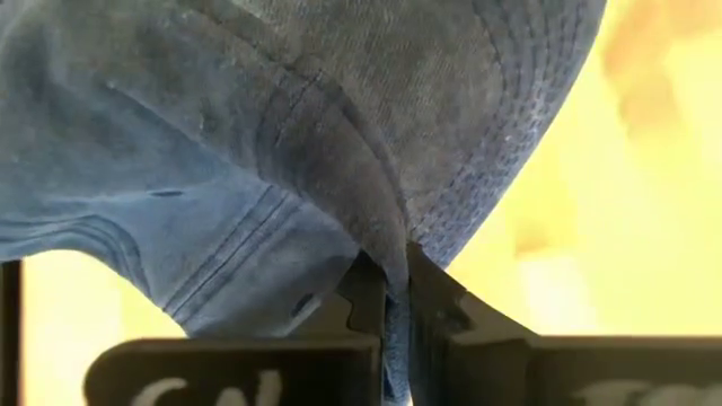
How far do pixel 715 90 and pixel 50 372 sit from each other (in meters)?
0.480

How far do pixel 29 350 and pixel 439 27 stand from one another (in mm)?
319

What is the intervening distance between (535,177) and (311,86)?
7.70 inches

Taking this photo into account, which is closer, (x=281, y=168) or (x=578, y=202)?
(x=281, y=168)

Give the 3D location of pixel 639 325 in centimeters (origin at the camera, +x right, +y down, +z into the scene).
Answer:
(16.8, 7.4, 21.7)

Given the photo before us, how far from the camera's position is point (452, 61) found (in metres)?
0.110

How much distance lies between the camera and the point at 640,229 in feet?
0.745

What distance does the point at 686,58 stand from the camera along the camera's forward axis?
24.5cm

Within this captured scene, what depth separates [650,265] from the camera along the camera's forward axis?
0.731ft

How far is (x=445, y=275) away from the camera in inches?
3.14

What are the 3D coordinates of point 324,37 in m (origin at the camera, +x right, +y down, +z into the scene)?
(-0.009, -0.042, 0.093)

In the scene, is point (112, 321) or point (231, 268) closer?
point (231, 268)

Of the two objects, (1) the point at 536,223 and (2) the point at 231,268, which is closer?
(2) the point at 231,268

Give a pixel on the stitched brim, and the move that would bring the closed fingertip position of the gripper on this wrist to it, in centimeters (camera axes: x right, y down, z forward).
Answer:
(509, 135), offset (4.6, -4.3, 2.7)

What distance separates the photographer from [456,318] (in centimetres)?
6.3

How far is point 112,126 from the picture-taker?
0.101 m

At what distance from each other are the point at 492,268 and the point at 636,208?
3.95 inches

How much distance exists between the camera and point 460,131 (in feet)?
0.403
